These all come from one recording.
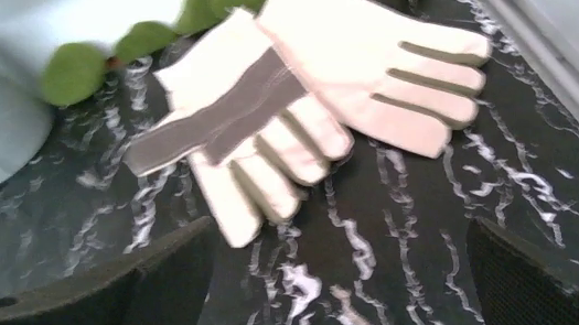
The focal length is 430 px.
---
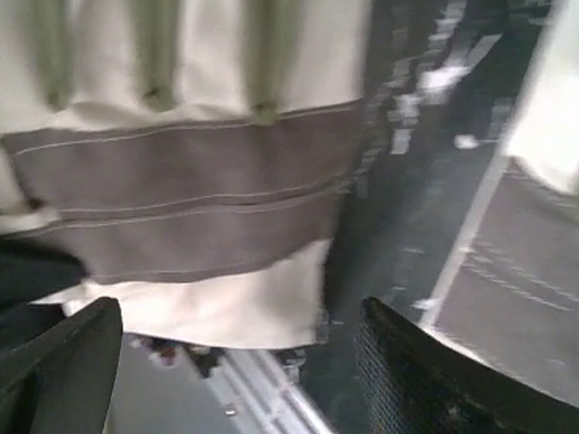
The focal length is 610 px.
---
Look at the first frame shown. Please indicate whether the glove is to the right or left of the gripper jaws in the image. right
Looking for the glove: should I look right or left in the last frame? left
